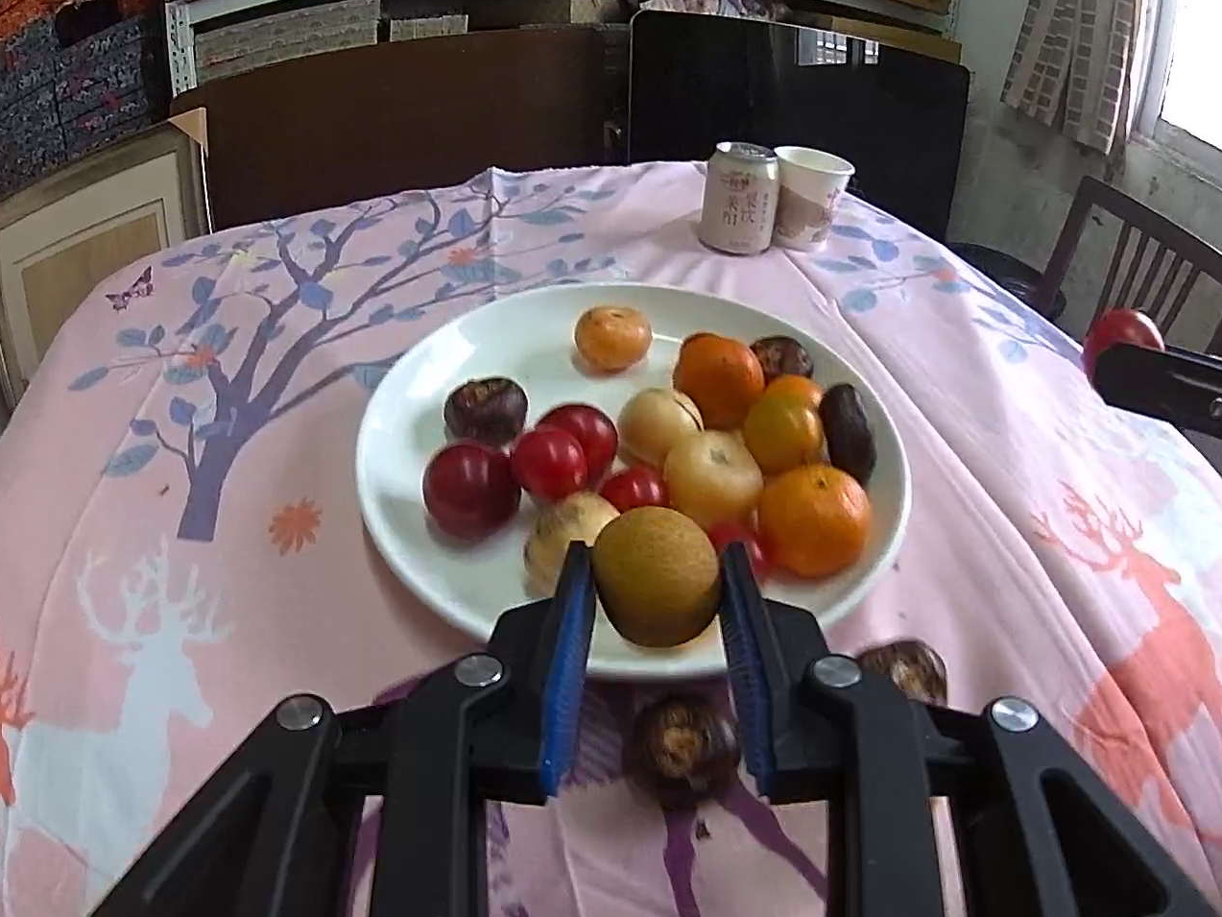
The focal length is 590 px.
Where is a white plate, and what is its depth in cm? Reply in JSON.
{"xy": [520, 335], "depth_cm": 33.9}
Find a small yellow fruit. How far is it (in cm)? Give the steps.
Location: (654, 561)
Edges: (644, 507), (672, 646)
Size in pixels = √((672 − 644)² + (646 − 507)²) = 142 px
Actual size ≈ 2.8 cm
Depth = focal length × actual size ÷ size in pixels = 590 × 2.8 ÷ 142 = 11.6 cm
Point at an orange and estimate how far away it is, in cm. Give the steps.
Location: (814, 513)
Edges: (765, 545), (865, 495)
Size in pixels = √((865 − 765)² + (545 − 495)²) = 112 px
Actual size ≈ 4.5 cm
Depth = focal length × actual size ÷ size in pixels = 590 × 4.5 ÷ 112 = 23.7 cm
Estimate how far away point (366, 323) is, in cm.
37.6
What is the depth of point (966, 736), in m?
0.067
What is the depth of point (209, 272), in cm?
41.7
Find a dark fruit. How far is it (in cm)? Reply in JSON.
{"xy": [681, 747], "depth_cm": 16.9}
